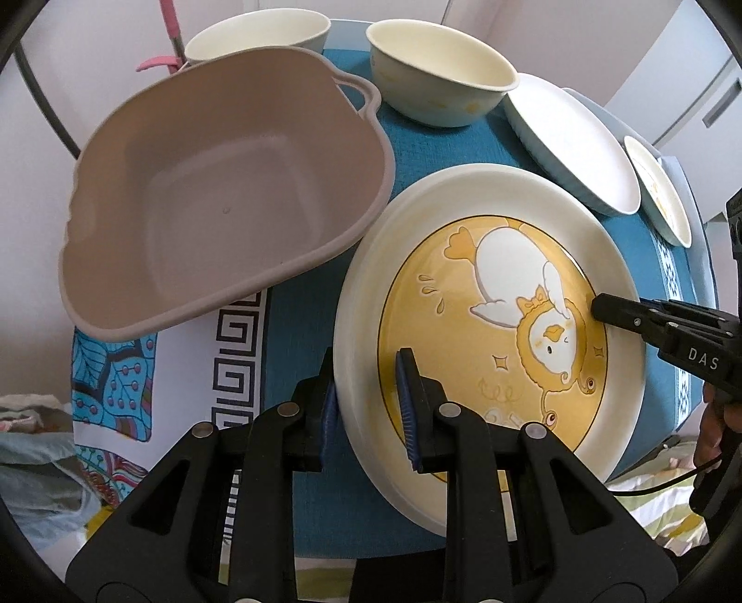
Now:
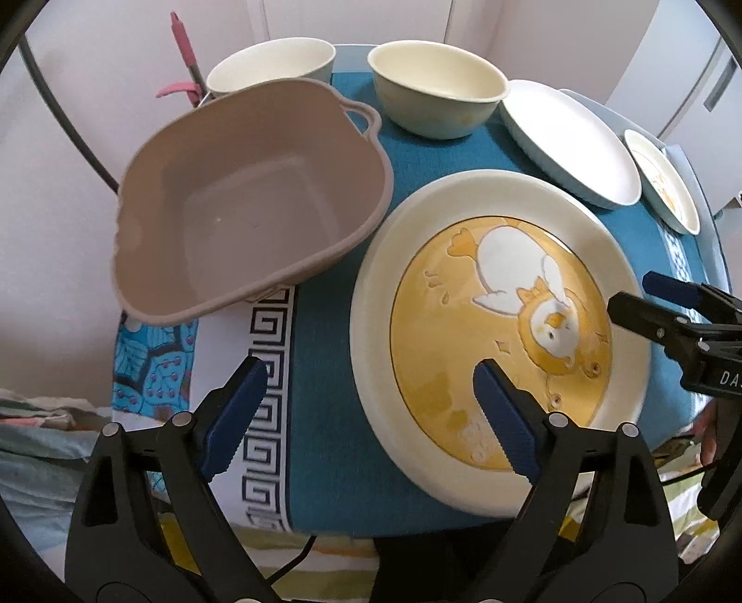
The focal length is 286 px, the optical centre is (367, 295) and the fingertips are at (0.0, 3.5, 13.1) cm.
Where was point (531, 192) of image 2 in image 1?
[534, 191]
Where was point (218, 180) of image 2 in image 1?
[188, 158]
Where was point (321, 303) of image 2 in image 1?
[299, 308]
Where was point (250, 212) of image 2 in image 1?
[221, 197]
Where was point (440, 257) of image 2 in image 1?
[436, 260]
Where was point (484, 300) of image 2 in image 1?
[482, 310]
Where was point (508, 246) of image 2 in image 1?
[509, 250]
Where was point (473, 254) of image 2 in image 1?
[472, 258]
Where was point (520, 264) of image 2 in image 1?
[520, 271]
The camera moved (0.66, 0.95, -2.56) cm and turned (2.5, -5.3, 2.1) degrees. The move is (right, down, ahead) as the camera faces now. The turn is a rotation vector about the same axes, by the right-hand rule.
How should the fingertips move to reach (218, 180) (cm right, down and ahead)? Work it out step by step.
In image 1: (188, 158)
Lens distortion: too large to triangulate
Estimated depth: about 20.1 cm
Right of the camera: about -12.4 cm
Down from the camera: about -9.6 cm
Offset = (right, down, depth) - fingertips = (-12.4, -9.6, 20.1) - (0.0, 3.5, 13.1) = (-12.4, -13.1, 7.0) cm
Between the fingers? no
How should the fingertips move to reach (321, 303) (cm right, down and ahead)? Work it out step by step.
In image 1: (299, 308)
Lens distortion: small
With the camera's turn undone = (299, 308) rotated by (-2.5, 5.3, -2.1) degrees = (327, 322)
Parallax in y = 322 - 303 = 19 px
Pixels from centre = 322 - 295 = 27 px
Depth = (focal length * move down - pixels from centre * move ahead) / parallax = (286 * 0.95 - 27 * (-2.56)) / 19 = (271.7 - (-69.12)) / 19 = 340.82 / 19 = 17.9 cm
Right of the camera = (x - centre x) * depth / focal length = (321 - 367) * 17.9 / 286 = -2.9 cm
Down from the camera = (y - centre y) * depth / focal length = (303 - 295) * 17.9 / 286 = 0.5 cm
Offset = (right, down, depth) - fingertips = (-2.9, 0.5, 17.9) - (0.0, 3.5, 13.1) = (-2.9, -3.0, 4.8) cm
Between the fingers? no
